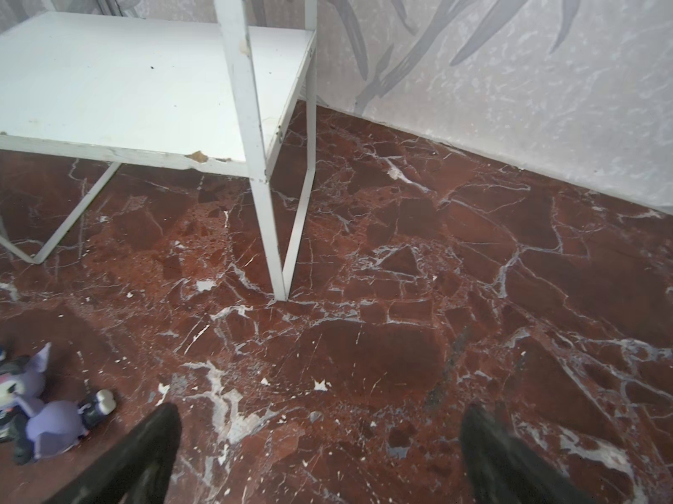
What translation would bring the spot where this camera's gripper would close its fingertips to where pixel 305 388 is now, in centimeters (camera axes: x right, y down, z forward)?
(-2.1, 6.3, 15.7)

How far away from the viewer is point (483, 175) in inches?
16.90

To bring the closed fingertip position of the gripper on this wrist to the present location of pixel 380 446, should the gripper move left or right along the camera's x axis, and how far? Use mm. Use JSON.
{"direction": "right", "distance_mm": 42}

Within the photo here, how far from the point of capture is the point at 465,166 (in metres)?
0.44

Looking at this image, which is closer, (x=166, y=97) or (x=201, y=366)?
(x=166, y=97)

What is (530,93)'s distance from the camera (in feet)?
1.37

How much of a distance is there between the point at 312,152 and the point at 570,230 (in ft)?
1.12

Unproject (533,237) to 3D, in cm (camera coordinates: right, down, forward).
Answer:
(24.0, -1.6, 36.9)

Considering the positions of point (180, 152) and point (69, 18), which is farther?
point (69, 18)

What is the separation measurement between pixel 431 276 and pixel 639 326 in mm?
206

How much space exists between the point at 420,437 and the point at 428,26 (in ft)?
1.57

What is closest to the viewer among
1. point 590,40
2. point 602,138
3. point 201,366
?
point 201,366

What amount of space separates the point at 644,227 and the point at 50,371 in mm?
682

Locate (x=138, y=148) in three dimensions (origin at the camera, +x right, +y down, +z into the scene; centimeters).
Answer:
(-12.4, -6.0, 16.8)

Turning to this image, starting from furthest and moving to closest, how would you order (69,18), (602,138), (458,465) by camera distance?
(602,138) > (69,18) > (458,465)

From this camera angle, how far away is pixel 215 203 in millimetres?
367

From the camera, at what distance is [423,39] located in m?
0.42

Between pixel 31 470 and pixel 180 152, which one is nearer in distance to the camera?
pixel 180 152

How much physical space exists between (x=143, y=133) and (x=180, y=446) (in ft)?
0.73

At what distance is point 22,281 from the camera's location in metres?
0.28

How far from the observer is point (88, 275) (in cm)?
29.6

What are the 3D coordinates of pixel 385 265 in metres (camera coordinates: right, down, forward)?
(0.054, 0.015, 0.330)

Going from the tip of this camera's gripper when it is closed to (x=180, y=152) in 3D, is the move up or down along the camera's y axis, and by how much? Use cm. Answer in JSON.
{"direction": "up", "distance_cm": 10.8}

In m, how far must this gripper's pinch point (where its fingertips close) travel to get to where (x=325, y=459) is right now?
0.17

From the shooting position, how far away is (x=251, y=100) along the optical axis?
0.14 meters

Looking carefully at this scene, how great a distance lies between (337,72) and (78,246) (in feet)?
1.52

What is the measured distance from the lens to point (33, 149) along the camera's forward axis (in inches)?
6.80
